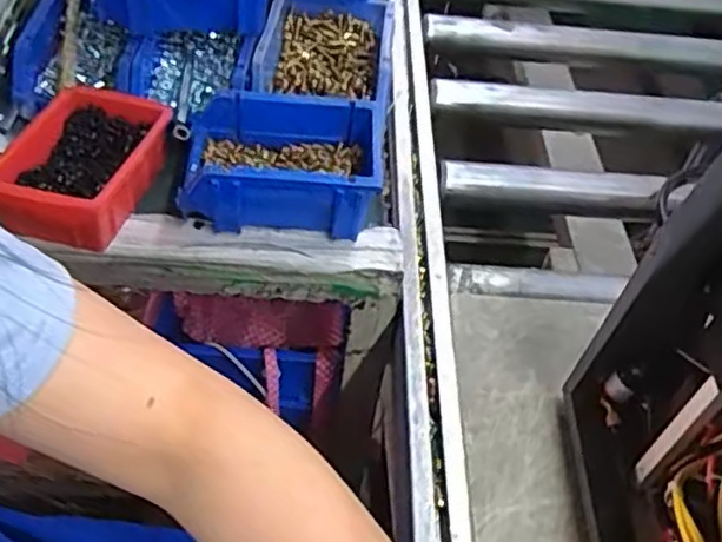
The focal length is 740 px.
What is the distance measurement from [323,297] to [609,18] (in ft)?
2.338

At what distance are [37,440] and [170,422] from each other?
2.37 inches

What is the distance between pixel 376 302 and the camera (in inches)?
24.33

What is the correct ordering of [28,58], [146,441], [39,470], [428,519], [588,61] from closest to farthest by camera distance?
[146,441]
[428,519]
[28,58]
[39,470]
[588,61]

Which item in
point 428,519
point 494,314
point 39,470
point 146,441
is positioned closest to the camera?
point 146,441

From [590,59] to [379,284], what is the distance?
58.4 cm

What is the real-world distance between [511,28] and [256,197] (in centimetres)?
51.7

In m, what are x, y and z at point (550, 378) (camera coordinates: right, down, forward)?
(0.148, 0.084, 0.573)

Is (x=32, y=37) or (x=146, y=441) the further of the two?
(x=32, y=37)

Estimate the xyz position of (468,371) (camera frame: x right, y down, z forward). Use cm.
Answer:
(8.3, 7.8, 56.8)

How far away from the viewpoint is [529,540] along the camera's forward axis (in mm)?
485

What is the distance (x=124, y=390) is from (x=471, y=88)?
63.9 cm

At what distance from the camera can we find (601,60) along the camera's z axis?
1006mm

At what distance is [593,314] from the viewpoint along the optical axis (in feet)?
2.078

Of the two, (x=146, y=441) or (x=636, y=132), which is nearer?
(x=146, y=441)

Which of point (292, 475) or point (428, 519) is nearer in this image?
point (292, 475)

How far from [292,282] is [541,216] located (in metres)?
0.548

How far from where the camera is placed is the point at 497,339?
1.946 ft

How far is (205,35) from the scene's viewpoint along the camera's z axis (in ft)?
2.357

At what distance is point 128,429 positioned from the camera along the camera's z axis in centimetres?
34.7

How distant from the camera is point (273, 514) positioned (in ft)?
1.153

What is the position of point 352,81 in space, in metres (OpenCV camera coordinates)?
(-0.008, -0.177, 0.687)

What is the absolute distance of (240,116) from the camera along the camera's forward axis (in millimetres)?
633
